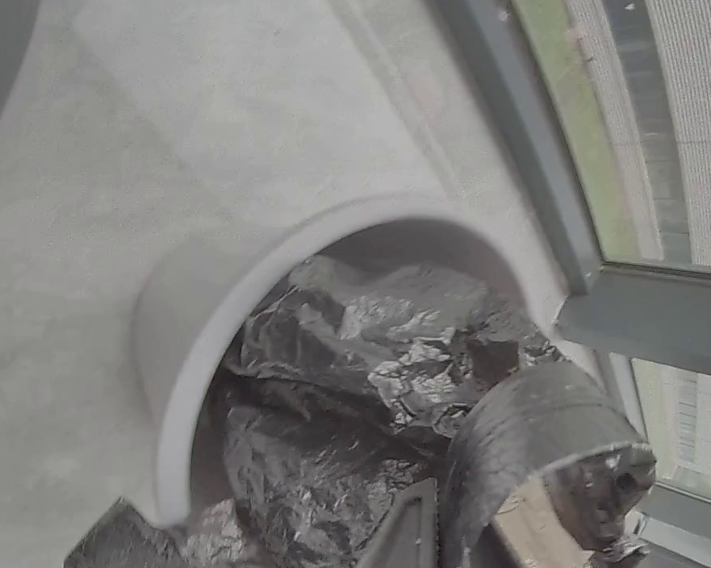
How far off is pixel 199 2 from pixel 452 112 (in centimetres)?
31.9

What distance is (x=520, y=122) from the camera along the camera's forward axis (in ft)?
1.698

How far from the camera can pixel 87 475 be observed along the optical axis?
1.062 feet

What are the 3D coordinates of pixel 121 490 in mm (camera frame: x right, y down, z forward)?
(-218, 184, 343)

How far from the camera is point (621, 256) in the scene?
69.9cm

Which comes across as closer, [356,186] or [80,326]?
[80,326]

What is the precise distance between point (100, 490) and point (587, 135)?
2.490 feet

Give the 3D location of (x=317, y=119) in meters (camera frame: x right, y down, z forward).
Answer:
(-0.040, -0.161, 0.398)

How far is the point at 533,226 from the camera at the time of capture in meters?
0.640

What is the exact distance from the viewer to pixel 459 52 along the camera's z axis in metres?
0.486

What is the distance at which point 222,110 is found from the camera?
34.5cm

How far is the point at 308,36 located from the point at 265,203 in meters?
0.169

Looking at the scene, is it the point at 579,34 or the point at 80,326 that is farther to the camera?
the point at 579,34

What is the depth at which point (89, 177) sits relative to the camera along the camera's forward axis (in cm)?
29.6

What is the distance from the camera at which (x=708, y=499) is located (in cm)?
126.8

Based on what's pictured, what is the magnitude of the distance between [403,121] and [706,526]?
6.864 feet

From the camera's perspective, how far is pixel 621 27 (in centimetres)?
41.2

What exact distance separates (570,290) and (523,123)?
0.370 meters

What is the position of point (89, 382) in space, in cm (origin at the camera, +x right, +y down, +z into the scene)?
(-22.1, 7.9, 31.9)

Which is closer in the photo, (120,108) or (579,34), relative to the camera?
(120,108)

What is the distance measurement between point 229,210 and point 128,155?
0.315ft
